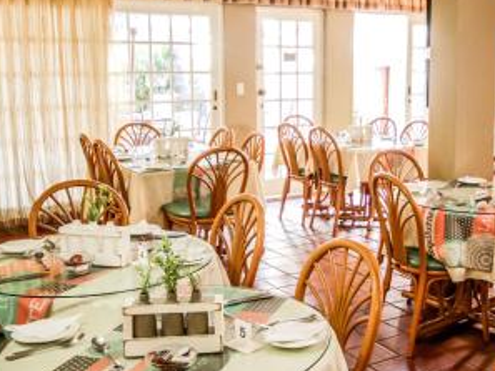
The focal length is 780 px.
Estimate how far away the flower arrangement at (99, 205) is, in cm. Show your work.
Edges: (98, 184), (98, 223)
Actual size ≈ 15.3 cm
Apparent size = 223 - 184 = 39 px
Depth = focal length · actual size / apparent size = 780 · 15.3 / 39 = 306.0 cm
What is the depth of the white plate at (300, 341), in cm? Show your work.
Edges: (267, 341), (326, 335)
Actual size ≈ 15.8 cm
Apparent size = √((326 - 267)² + (341 - 335)²) = 59 px
Depth = focal length · actual size / apparent size = 780 · 15.8 / 59 = 208.9 cm
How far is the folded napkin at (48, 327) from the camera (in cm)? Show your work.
Edges: (8, 335), (81, 325)
Actual size ≈ 20.8 cm
Apparent size = √((81 - 8)² + (335 - 325)²) = 74 px
Depth = focal length · actual size / apparent size = 780 · 20.8 / 74 = 219.2 cm
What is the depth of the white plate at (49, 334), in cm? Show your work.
Edges: (11, 332), (78, 332)
Actual size ≈ 18.6 cm
Apparent size = 78 - 11 = 67 px
Depth = focal length · actual size / apparent size = 780 · 18.6 / 67 = 216.5 cm
